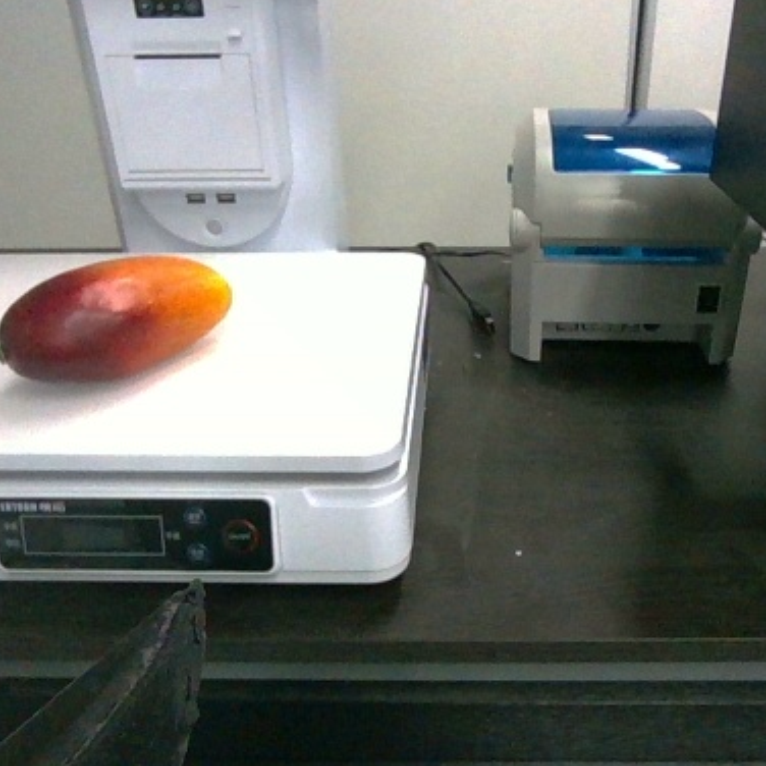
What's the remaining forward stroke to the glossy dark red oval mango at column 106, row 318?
29.0 cm
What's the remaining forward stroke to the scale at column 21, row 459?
22.8 cm
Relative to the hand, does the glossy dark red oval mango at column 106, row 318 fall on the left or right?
Left
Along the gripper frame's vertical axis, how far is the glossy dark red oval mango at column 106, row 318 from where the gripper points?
8.5 cm down
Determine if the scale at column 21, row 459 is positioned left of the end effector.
Yes
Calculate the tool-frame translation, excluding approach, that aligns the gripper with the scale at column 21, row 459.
20.6 cm left; 12.6 cm down
